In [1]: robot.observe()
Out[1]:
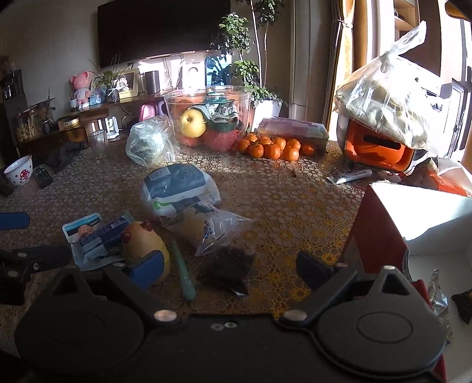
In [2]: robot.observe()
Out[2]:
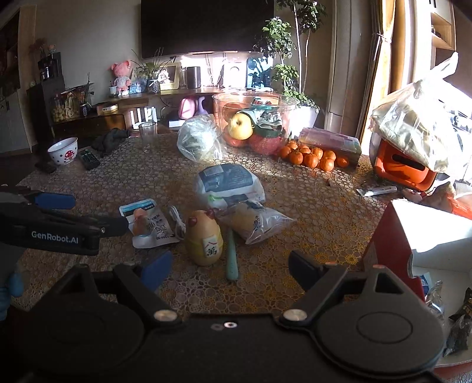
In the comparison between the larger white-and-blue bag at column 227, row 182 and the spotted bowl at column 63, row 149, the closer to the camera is the larger white-and-blue bag.
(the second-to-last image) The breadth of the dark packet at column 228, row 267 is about 0.051m.
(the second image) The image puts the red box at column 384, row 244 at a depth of 0.220m.
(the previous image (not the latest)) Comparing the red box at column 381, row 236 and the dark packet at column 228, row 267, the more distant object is the dark packet.
